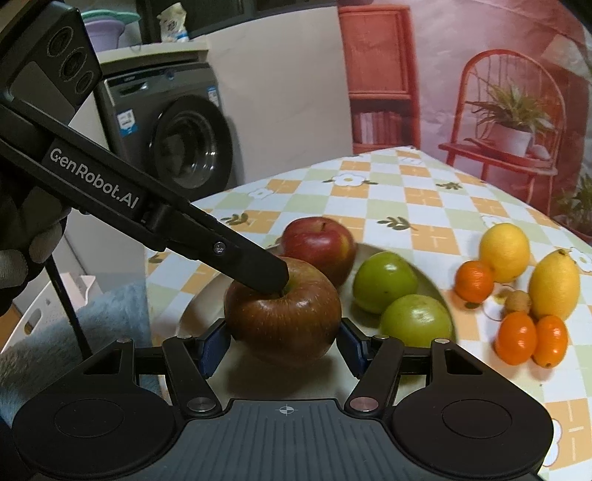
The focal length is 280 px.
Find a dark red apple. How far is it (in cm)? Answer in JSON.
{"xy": [291, 329], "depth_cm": 11.4}
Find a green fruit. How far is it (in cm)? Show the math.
Pixel: (385, 278)
Edge pixels: (353, 298), (409, 264)
Span in pixels = sqrt((409 - 353)^2 + (298 - 264)^2) = 66 px
True span ≈ 4.7 cm
Distance from the camera = focal length * true span / span in pixels = 280 * 4.7 / 66 = 19.9 cm
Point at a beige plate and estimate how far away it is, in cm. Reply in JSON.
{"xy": [241, 376], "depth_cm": 17.7}
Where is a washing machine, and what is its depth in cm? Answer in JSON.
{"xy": [165, 124], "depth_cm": 82.3}
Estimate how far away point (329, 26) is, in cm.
76.8
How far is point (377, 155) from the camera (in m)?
0.513
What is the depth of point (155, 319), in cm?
23.8
